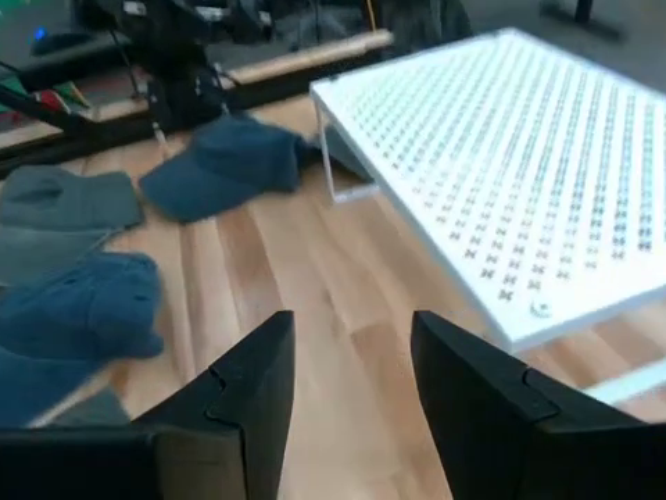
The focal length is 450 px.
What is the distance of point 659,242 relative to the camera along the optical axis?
23.5 centimetres

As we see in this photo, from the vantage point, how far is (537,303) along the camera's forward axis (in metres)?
0.215

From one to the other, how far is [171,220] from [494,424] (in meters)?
0.518

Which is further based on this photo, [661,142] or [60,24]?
[60,24]

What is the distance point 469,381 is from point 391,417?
0.277 m

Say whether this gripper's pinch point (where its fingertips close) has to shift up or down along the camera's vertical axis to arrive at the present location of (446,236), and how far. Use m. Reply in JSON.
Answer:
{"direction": "up", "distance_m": 0.026}

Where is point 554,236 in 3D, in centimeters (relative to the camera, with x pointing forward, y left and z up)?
(24.7, -12.0, 0.7)

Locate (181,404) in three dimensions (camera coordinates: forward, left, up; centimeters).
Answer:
(6.1, 2.1, -2.1)

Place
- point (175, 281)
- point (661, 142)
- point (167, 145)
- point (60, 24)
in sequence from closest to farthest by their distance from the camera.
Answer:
point (661, 142)
point (175, 281)
point (167, 145)
point (60, 24)

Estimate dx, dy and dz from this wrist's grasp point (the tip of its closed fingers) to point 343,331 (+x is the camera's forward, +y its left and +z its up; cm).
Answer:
(28.1, -0.2, -5.2)

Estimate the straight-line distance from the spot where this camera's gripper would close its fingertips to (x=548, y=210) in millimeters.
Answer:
198

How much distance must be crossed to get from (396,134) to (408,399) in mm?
200

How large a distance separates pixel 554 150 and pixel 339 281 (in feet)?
0.704

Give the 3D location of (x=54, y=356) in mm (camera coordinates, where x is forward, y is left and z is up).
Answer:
(368, 236, -90)

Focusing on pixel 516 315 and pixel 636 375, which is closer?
pixel 516 315

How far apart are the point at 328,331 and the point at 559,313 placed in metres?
0.215

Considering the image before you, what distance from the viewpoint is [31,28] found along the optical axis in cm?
104.1

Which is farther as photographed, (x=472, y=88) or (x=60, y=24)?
(x=60, y=24)

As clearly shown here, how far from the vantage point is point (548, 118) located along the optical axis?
331mm

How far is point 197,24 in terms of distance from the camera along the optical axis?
0.473 metres

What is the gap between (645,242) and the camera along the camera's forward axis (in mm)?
237

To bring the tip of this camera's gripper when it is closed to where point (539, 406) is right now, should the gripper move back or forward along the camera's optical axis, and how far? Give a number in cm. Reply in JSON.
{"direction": "back", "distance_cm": 4.7}

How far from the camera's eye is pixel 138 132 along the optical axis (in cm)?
68.9

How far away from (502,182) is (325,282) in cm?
20.1

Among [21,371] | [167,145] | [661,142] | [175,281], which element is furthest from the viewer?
[167,145]

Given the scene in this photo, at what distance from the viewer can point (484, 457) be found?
0.231 feet

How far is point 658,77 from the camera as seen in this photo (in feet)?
7.378
